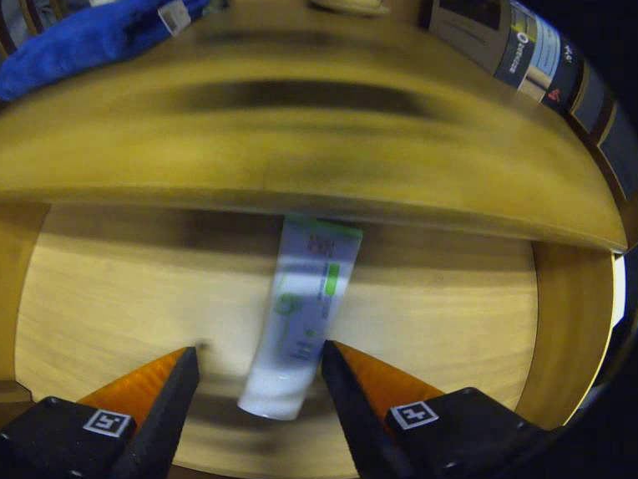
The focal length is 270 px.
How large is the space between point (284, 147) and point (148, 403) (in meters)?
0.12

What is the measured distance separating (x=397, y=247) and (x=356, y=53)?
0.502 feet

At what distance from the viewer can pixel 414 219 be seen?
0.09 meters

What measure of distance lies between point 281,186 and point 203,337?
0.455ft

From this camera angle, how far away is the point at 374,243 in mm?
196

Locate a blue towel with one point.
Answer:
(91, 33)

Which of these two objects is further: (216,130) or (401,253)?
(401,253)

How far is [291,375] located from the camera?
14.5 cm

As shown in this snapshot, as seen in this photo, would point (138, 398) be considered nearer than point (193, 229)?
Yes

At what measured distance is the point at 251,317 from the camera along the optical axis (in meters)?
0.17

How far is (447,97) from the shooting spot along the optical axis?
12.1 cm

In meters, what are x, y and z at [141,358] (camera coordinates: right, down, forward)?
(-0.122, 0.100, 0.148)

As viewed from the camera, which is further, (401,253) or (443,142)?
(401,253)

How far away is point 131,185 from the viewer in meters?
0.08

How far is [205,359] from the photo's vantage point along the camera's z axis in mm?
156

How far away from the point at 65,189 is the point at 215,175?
0.07m

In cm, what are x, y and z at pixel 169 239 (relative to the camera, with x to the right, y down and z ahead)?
(-10.8, 0.0, 17.8)

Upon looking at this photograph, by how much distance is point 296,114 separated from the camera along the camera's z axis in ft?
0.31

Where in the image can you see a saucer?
(348, 8)
